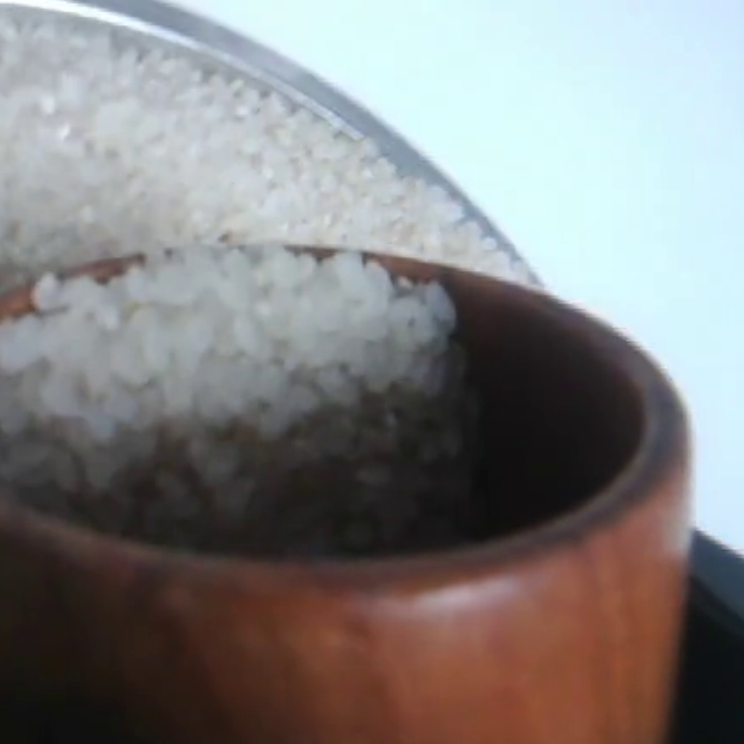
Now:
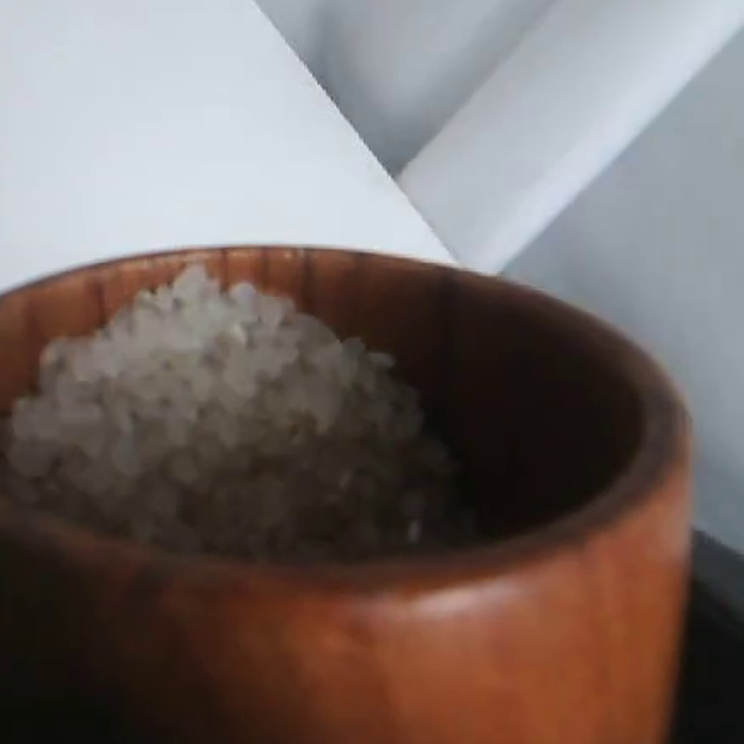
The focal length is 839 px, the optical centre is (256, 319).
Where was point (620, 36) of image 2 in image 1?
out of view
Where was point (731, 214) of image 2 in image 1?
out of view
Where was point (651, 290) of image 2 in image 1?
out of view
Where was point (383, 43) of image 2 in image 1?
out of view
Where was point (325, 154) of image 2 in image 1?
out of view
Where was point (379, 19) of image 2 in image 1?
out of view
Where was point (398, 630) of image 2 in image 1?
moved
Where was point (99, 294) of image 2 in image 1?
moved
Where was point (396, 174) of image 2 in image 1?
out of view
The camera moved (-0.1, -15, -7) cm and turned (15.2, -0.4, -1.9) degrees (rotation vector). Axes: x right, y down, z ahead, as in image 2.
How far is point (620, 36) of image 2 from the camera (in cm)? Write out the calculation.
Same point in image 1: out of view, so can't triangulate
Estimated depth: about 39.0 cm
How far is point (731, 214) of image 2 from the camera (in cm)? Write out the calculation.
Same point in image 1: out of view, so can't triangulate
Estimated depth: about 40.2 cm
